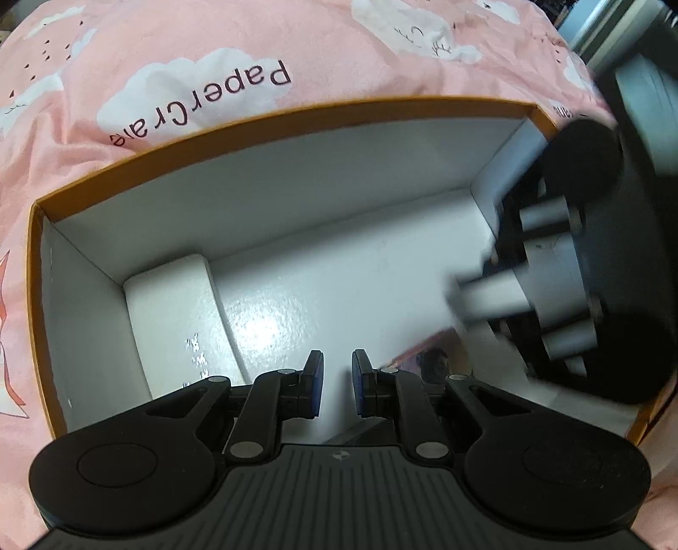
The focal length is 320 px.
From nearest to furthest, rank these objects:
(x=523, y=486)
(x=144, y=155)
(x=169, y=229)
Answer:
(x=523, y=486)
(x=144, y=155)
(x=169, y=229)

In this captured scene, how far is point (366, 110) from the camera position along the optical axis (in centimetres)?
11.7

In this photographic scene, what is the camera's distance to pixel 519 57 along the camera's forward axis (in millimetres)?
369

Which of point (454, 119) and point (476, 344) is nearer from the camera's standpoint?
point (454, 119)

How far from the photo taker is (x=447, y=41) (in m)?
0.316

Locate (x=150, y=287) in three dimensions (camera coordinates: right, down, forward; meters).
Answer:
(-0.101, 0.005, 0.144)

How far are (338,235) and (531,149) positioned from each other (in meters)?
0.144

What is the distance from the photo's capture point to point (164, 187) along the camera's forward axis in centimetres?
10.4

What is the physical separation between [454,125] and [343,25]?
0.530ft

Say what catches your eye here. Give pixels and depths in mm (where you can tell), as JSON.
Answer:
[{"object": "pink cloth", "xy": [178, 64], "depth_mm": 172}, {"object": "white glasses case", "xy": [173, 321]}, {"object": "orange-rimmed box", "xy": [270, 120], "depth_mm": 102}]

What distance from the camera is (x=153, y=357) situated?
135mm

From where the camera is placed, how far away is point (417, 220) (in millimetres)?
220

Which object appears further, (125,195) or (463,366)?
(463,366)

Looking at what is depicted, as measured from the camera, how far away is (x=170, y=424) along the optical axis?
6.1 centimetres

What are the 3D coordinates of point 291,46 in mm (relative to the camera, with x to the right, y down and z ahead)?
(-40, -182, 194)

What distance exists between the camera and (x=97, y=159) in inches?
6.73

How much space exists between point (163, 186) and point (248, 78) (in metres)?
0.141

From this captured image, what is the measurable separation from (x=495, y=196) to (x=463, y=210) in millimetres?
29
